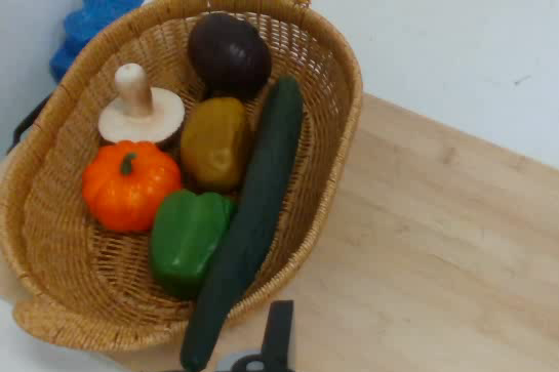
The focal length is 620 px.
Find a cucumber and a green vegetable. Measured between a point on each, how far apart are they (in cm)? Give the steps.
Cucumber: at (238, 258), depth ≈ 44.5 cm
Green vegetable: at (192, 222), depth ≈ 48.4 cm
Offset across the image ≈ 5.0 cm
Depth offset = 48.4 - 44.5 = 3.9 cm
Distance = √(offset across the image² + depth offset²) = √(5.0² + 3.9²) = 6.3 cm
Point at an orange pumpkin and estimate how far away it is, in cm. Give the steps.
Position in the image: (130, 176)
Opposite edges: (100, 222), (156, 146)
Span in the image = √((156 - 100)² + (222 - 146)²) = 94 px
Actual span ≈ 8.2 cm
Depth = focal length × actual span / span in the image = 620 × 8.2 / 94 = 54.1 cm
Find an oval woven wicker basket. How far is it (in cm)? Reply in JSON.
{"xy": [98, 301], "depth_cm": 52.1}
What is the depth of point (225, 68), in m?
0.58
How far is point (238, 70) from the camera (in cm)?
57.9
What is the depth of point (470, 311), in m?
0.52
